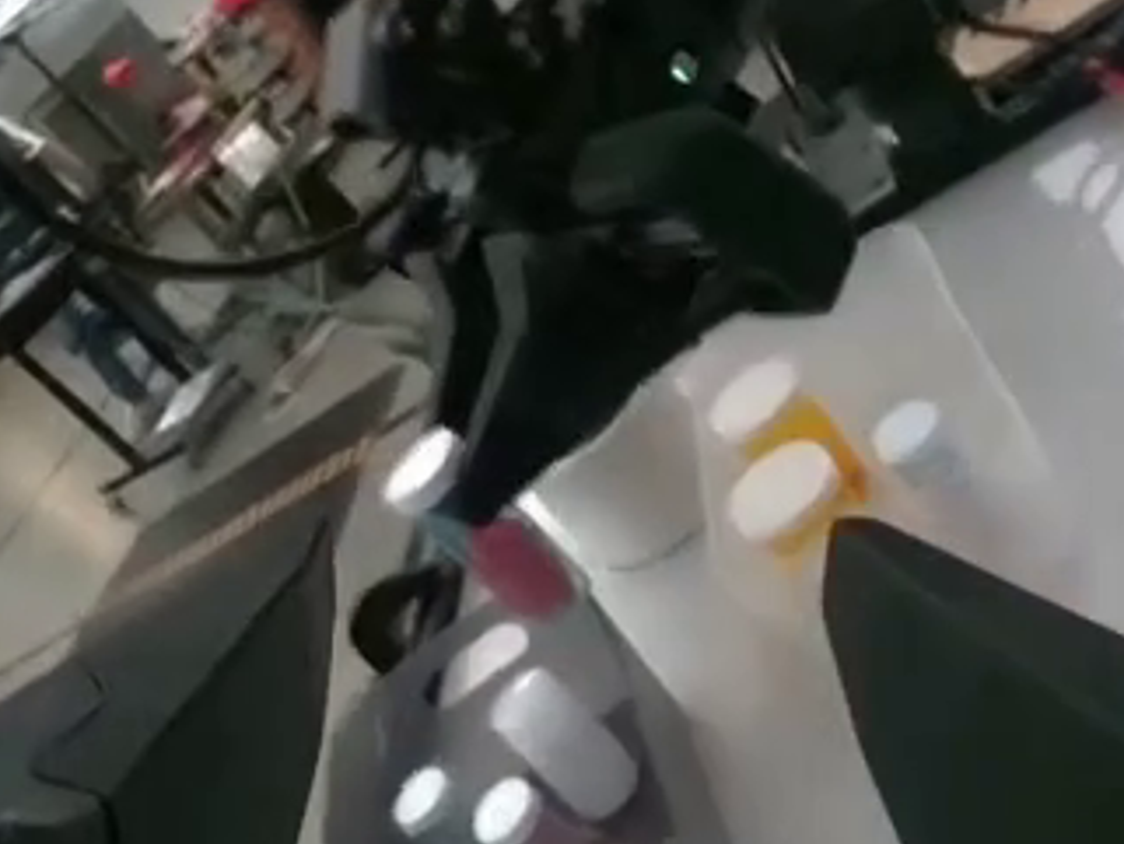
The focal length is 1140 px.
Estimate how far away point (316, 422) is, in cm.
377.2
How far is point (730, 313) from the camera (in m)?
0.297
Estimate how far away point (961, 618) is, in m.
0.082
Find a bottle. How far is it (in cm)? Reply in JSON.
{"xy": [547, 723], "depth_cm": 45.7}
